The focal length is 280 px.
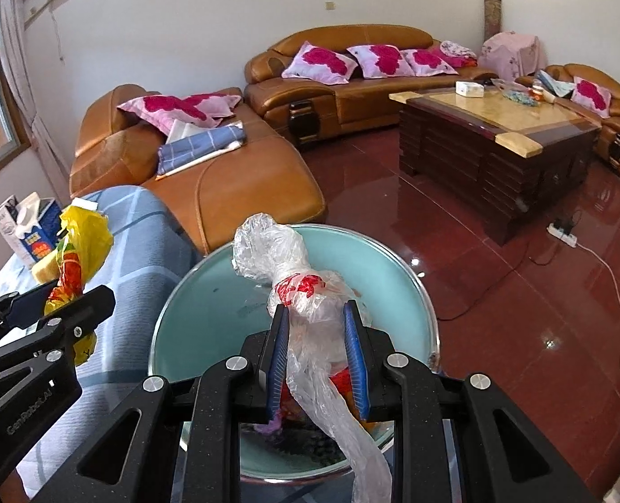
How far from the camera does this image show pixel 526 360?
0.60m

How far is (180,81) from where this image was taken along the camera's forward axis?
1871 mm

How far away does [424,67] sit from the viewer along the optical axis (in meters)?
1.78

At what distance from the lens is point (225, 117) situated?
1509 mm

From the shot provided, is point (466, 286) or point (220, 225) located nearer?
point (220, 225)

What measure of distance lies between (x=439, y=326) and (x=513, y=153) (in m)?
0.63

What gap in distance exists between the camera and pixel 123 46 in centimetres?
144.2

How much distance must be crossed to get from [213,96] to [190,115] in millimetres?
427

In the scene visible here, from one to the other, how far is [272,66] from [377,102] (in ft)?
2.88

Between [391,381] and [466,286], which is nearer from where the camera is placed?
[391,381]

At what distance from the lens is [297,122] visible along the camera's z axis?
1594mm

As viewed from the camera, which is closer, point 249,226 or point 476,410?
point 476,410

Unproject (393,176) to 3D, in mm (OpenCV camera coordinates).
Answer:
(451, -403, 1412)

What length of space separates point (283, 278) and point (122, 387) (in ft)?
0.51

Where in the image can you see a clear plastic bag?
(303,302)

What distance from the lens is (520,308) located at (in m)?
0.73

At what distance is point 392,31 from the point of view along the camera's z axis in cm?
191.2

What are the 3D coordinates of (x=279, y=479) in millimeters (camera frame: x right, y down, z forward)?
(-17, 124, 112)
